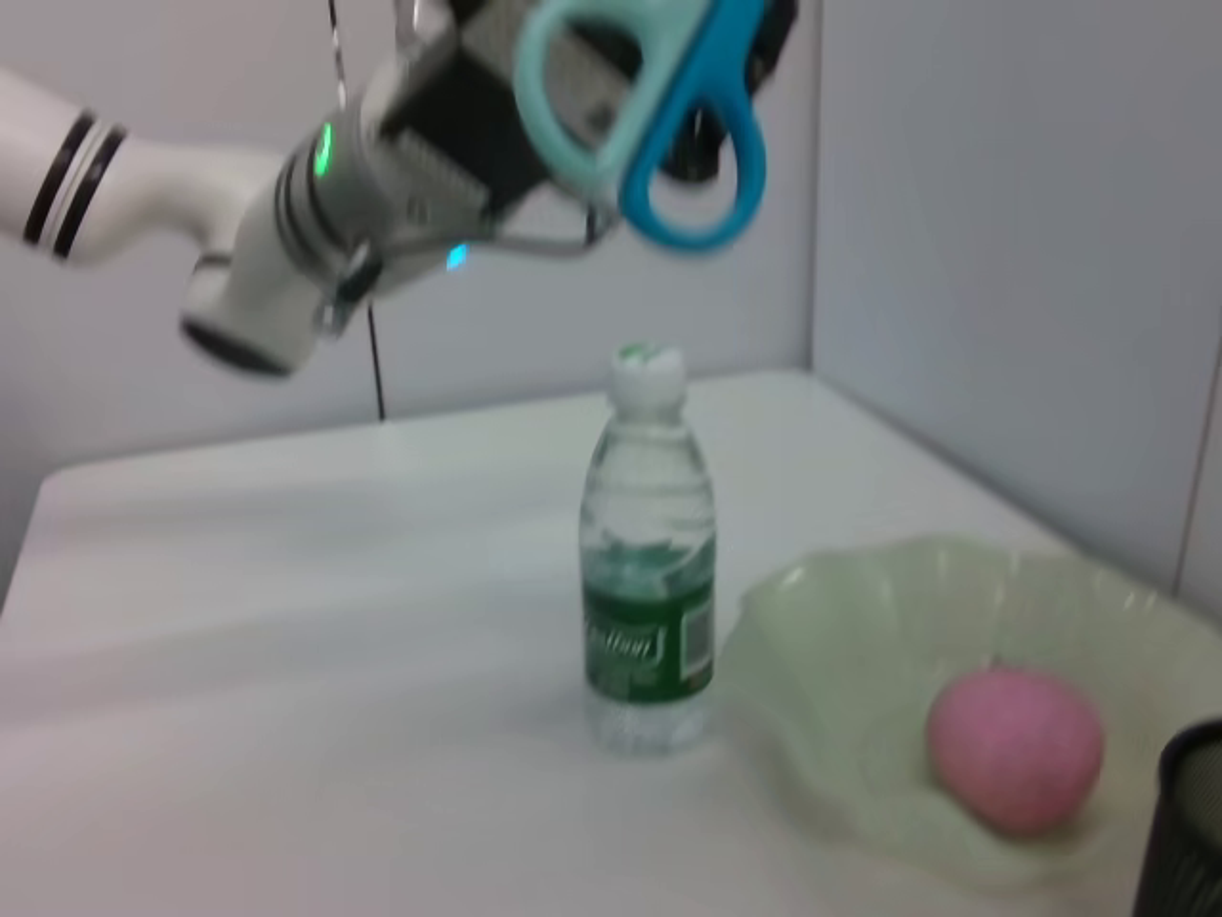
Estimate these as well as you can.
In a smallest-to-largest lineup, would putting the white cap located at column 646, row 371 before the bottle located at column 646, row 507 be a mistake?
no

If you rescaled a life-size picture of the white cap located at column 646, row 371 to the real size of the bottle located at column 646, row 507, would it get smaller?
no

